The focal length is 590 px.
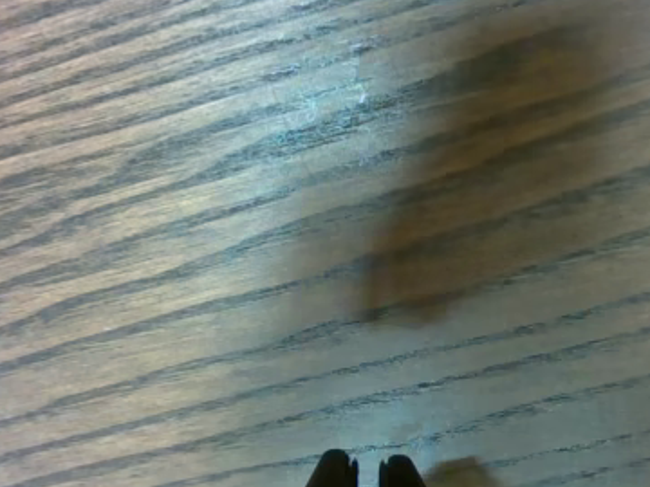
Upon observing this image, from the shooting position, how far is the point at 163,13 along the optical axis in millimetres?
105

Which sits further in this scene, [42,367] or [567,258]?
[42,367]

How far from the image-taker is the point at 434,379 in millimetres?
117

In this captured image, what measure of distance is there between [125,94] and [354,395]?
0.073m

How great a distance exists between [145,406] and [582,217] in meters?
0.099

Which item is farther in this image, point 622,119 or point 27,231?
point 27,231

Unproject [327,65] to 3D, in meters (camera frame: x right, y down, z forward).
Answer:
(0.001, -0.030, 0.102)

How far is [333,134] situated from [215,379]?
5.8 cm

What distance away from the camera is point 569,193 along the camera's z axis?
0.101m

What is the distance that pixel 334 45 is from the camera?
0.332ft

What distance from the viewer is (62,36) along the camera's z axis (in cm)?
11.0

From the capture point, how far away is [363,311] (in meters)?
0.115

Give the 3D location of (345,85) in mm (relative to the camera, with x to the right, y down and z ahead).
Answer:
(4, -27, 103)

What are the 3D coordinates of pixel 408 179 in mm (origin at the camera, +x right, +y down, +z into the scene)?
(15, -11, 105)

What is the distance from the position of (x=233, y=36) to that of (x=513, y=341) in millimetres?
76

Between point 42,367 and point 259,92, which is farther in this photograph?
point 42,367

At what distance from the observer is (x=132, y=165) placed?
0.377 ft

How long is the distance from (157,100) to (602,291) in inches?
3.50

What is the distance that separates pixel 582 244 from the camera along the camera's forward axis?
0.103 meters

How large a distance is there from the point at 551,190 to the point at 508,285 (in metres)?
0.020

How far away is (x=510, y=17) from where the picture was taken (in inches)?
3.72
